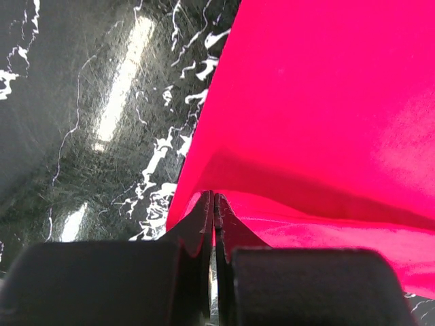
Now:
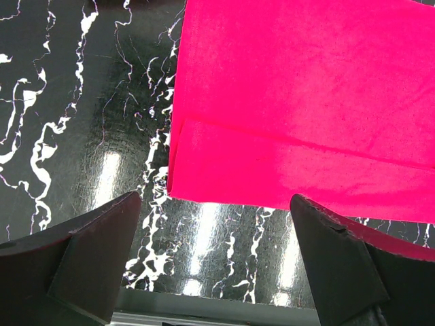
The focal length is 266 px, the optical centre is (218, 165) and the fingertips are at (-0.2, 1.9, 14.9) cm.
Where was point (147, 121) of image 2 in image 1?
[157, 110]
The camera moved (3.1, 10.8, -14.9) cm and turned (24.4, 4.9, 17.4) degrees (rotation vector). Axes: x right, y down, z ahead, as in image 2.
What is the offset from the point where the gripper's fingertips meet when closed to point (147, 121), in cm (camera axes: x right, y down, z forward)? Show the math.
In image 1: (157, 110)
Lens distortion: small
Without the rotation = (157, 110) rotated by (-24.4, -4.9, -17.4) degrees = (134, 249)
Shift in y = 249 - 121 = 128 px
Pixels from centre = 249 - 165 = 84 px
Depth = (focal length × move down - pixels from centre × move ahead) / shift = (266 × 10.8 - 84 × (-14.9)) / 128 = (2872.8 - (-1251.6)) / 128 = 4124.4 / 128 = 32.2 cm
Right of the camera = (x - centre x) × depth / focal length = (147 - 218) × 32.2 / 266 = -8.6 cm
Down from the camera = (y - centre y) × depth / focal length = (121 - 165) × 32.2 / 266 = -5.3 cm
From the fingertips = (right, down, depth) - fingertips = (-8.6, -5.3, 32.2) - (-0.2, 1.9, 14.9) = (-8.4, -7.2, 17.3) cm
Between the fingers? no
